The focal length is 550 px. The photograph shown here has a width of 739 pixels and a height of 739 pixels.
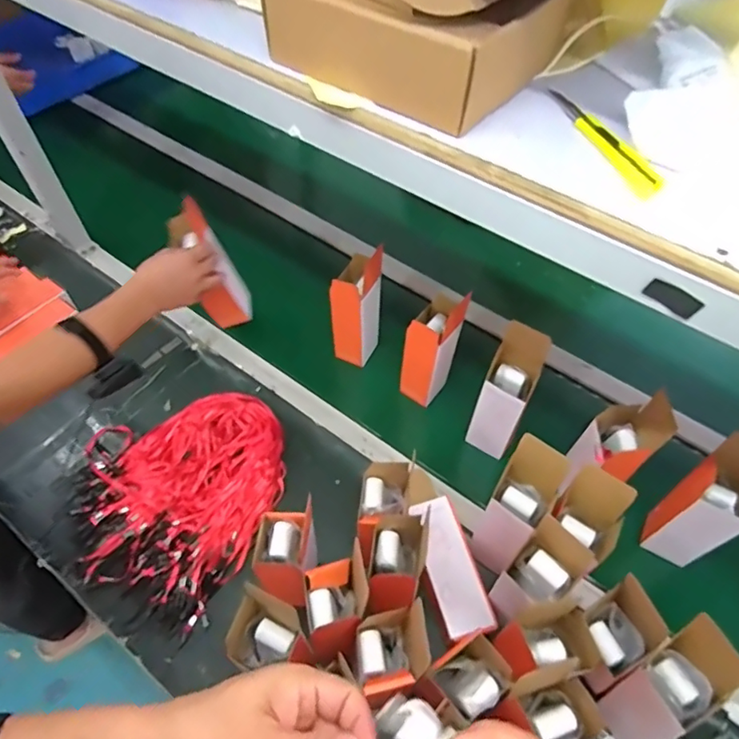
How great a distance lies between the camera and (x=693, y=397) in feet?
3.650

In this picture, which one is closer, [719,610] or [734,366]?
[719,610]

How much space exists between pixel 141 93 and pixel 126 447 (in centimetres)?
129.0

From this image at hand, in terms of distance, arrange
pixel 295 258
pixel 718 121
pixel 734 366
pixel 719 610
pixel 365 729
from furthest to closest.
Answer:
pixel 295 258
pixel 734 366
pixel 719 610
pixel 718 121
pixel 365 729

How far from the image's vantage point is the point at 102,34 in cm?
65.1

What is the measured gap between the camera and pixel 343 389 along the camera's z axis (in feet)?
3.738

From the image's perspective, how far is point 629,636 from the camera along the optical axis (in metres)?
0.614

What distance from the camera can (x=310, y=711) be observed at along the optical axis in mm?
339

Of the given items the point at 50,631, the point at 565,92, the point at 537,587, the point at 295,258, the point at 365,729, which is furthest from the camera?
the point at 295,258

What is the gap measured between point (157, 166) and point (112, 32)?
1036 millimetres

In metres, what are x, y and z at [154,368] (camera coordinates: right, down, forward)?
(-0.387, -0.002, 0.996)

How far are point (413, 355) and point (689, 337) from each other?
61.7 cm

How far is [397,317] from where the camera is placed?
1032 millimetres

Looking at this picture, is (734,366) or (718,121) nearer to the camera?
(718,121)

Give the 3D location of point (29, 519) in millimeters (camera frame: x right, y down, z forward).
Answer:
(-494, 218, 805)

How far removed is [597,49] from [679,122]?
14.3 cm

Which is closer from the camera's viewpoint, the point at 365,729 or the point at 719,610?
the point at 365,729

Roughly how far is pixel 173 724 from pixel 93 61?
5.738ft

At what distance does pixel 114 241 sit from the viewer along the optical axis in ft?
5.599

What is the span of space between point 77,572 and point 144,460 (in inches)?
6.82

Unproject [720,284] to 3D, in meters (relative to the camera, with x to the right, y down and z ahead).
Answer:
(0.232, -0.056, 0.366)

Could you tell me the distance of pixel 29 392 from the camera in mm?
666

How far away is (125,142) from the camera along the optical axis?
5.131ft
